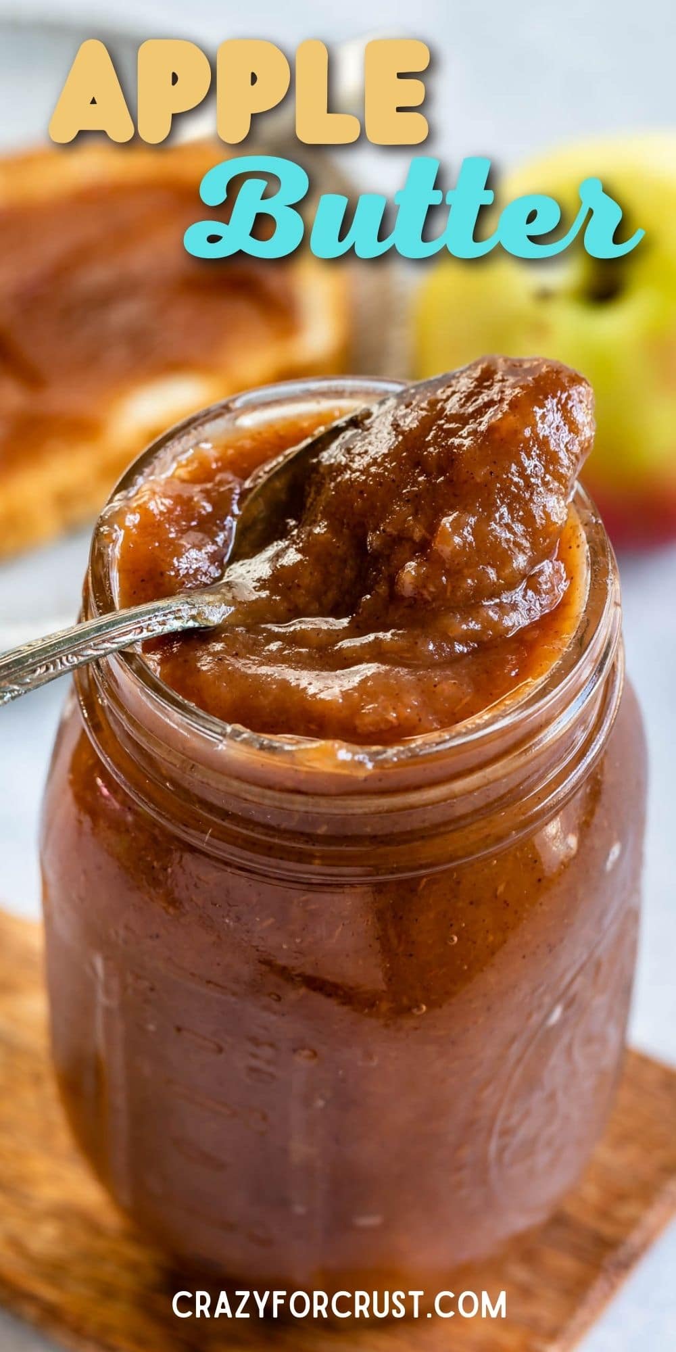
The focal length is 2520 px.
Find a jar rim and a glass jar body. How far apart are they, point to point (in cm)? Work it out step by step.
Jar rim: pixel (346, 749), depth ≈ 31.4 cm
Glass jar body: pixel (339, 1026), depth ≈ 34.1 cm
Difference across the image ≈ 3.8 cm
Depth difference = 34.1 − 31.4 = 2.7 cm
Distance = √(difference across the image² + depth difference²) = √(3.8² + 2.7²) = 4.7 cm
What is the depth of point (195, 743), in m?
0.320
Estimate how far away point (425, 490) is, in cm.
33.4
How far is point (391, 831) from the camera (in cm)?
32.2
